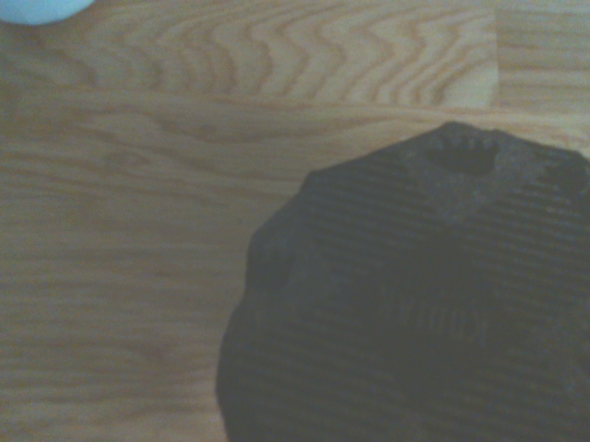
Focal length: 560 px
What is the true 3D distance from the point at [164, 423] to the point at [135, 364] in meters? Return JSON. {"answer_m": 0.023}
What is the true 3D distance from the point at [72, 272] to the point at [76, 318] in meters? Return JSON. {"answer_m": 0.018}
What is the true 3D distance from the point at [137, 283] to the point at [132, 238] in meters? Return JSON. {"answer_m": 0.019}
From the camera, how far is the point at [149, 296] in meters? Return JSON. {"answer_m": 0.208}
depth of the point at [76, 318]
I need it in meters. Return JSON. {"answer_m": 0.205}
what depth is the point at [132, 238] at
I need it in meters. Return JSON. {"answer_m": 0.217}
